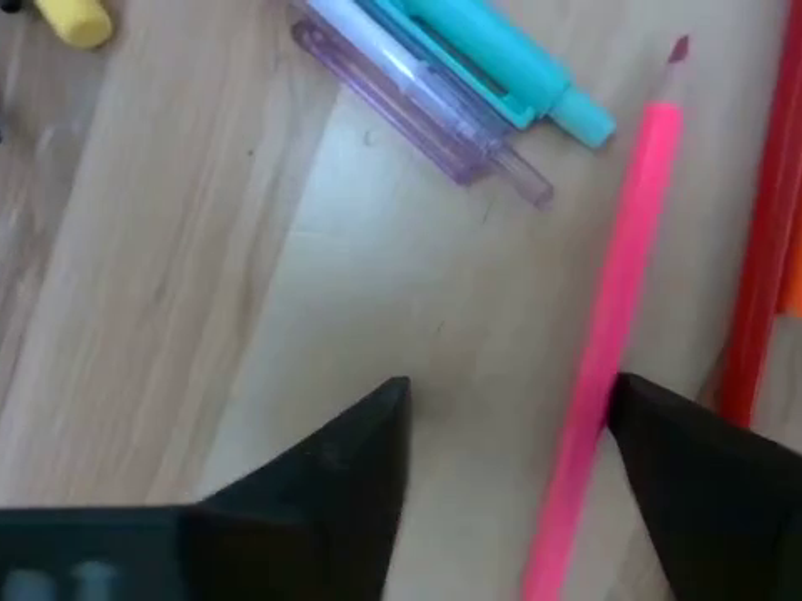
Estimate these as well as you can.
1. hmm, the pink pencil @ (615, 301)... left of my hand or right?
right
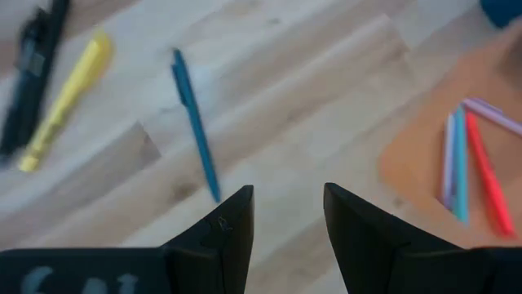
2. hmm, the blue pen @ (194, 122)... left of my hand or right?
left
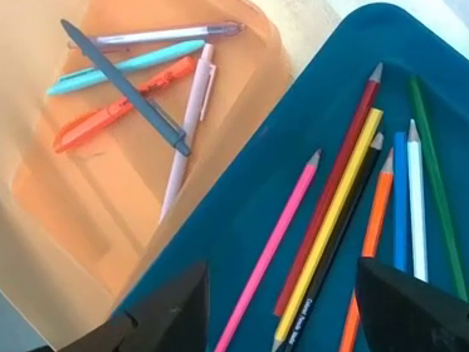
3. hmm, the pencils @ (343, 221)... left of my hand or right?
right
